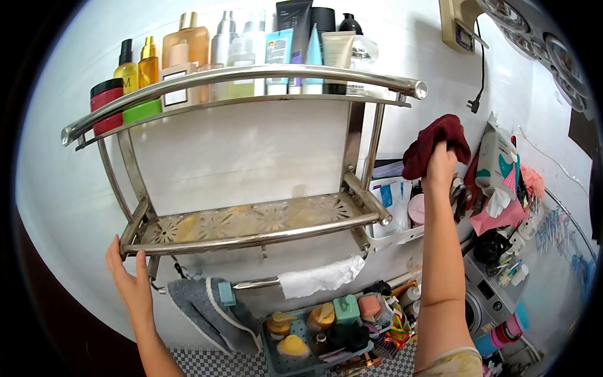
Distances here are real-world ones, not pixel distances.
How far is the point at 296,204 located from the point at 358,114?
21.7 cm

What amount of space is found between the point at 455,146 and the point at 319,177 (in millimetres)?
270

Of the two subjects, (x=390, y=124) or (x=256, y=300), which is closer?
(x=390, y=124)

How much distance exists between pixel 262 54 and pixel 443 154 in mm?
307

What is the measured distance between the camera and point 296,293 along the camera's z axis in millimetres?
364

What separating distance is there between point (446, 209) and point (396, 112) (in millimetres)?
243

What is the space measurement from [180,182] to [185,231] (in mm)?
94

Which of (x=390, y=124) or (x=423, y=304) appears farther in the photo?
(x=390, y=124)

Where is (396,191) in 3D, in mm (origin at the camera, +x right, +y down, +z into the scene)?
(203, -11, 430)

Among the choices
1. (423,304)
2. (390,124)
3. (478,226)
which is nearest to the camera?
(423,304)

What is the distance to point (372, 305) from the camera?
2.042 feet

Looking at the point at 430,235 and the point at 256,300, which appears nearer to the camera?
the point at 430,235

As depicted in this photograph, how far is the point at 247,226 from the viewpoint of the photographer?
1.041ft

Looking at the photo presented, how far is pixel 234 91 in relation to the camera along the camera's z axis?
0.706ft

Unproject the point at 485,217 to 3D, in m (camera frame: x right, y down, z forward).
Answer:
(0.799, 0.098, 0.614)

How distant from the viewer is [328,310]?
44.0cm

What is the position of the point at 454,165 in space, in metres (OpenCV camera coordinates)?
(0.227, -0.049, 0.243)

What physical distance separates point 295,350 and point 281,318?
13.4 cm

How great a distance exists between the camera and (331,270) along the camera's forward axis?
1.198 ft

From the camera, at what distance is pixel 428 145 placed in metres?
0.256

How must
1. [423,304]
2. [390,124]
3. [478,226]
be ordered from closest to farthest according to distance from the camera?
[423,304], [390,124], [478,226]

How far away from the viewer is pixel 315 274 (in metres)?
0.355

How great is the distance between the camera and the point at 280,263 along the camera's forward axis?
1.768 feet
